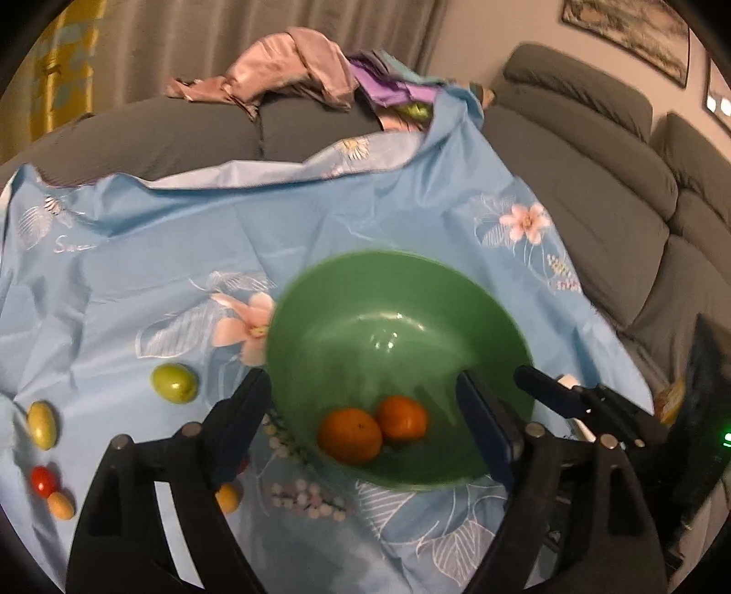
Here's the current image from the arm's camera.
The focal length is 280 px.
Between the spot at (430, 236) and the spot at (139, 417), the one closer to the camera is the spot at (139, 417).
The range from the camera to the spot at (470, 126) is 56.1 centimeters.
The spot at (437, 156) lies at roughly 56.0 centimeters from the camera.
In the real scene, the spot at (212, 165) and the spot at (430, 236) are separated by 41.3 centimeters, point to point.
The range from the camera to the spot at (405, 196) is 54.5 centimeters.
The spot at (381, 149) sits 49.8 centimeters from the camera.
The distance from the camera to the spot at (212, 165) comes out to 39.1 centimeters.
